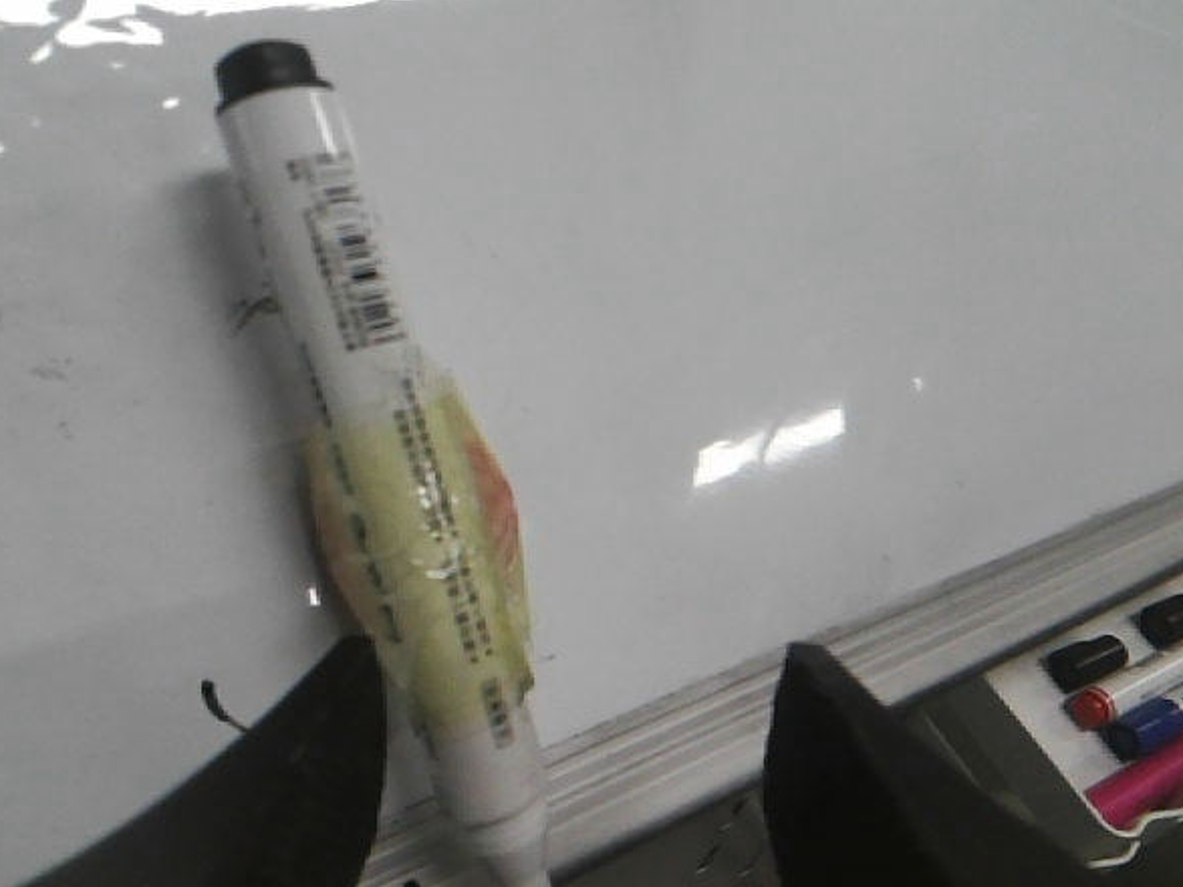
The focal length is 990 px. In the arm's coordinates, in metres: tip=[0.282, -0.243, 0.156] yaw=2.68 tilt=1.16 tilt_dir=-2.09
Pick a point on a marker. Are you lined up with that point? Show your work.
Marker: pixel (416, 509)
Going straight down, the gripper lands at: (538, 828)
Error right in the picture ≈ -0.023 m
Error up in the picture ≈ 0.024 m
Picture right, in the arm's axes = (cos(yaw), sin(yaw)) = (cos(2.68), sin(2.68)) = (-0.895, 0.445)
Picture up, in the arm's axes = (-sin(yaw), cos(yaw)) = (-0.445, -0.895)
Move = error right × picture right + error up × picture up = -0.023 × (-0.895, 0.445) + 0.024 × (-0.445, -0.895) = (0.010, -0.032) m
Target = tip + move = (0.282, -0.243) + (0.010, -0.032) = (0.292, -0.275) m
Length of the move = √(0.010² + (-0.032)²) = 0.034 m
Lined up (within 0.02 m)? 0.034 ≥ 0.02, so no
